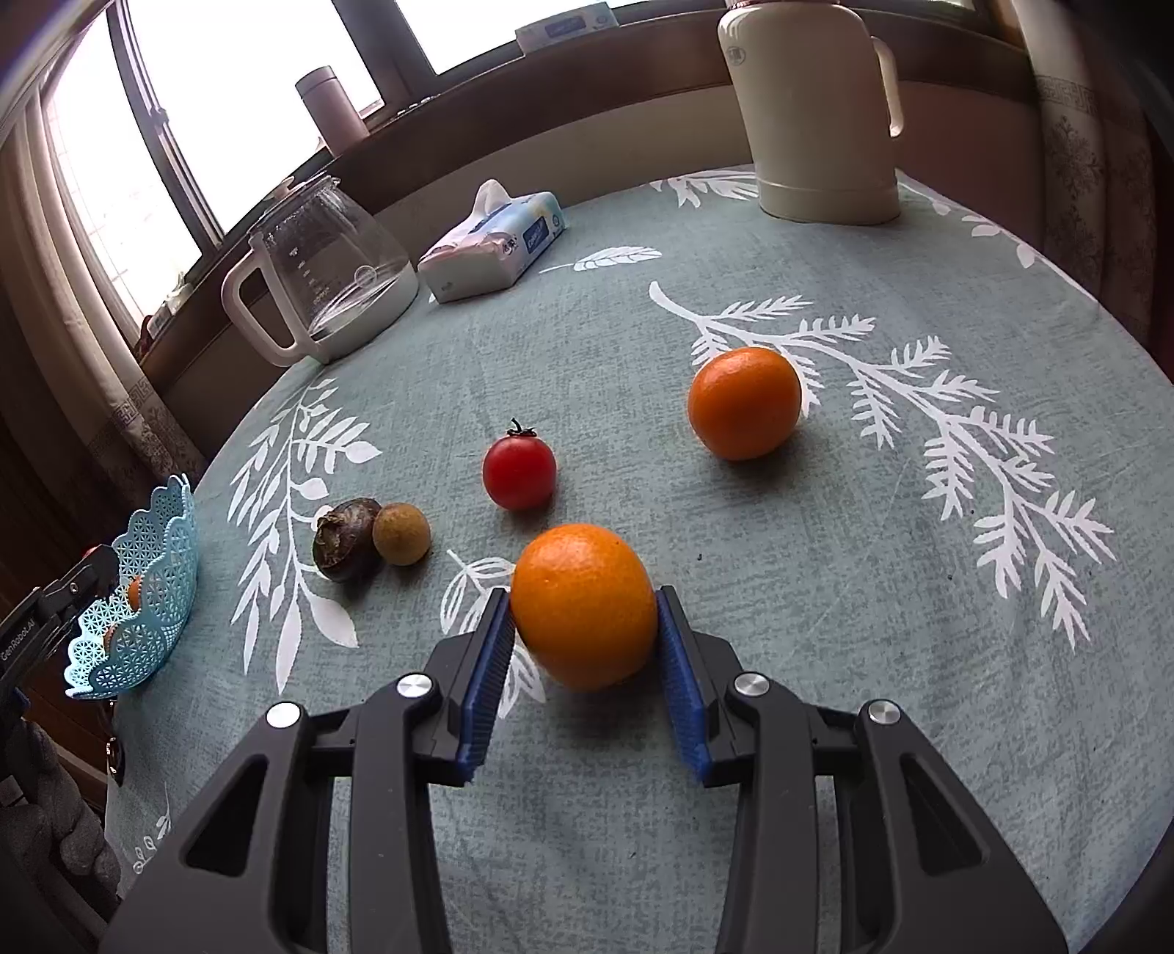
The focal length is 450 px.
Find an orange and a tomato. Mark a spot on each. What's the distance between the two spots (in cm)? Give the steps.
Orange: pixel (580, 597), depth: about 10.2 cm
Tomato: pixel (519, 468), depth: about 16.6 cm
Difference across the image: about 3.9 cm
Depth difference = 16.6 - 10.2 = 6.4 cm
Total distance = sqrt(difference across the image^2 + depth difference^2) = sqrt(3.9^2 + 6.4^2) = 7.5 cm
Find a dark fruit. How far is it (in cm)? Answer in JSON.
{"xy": [344, 548], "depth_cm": 17.5}
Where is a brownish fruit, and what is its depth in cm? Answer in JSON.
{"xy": [401, 528], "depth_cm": 17.0}
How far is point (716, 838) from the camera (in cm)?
8.2
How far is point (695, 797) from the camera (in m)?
0.092
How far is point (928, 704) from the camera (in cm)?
8.1
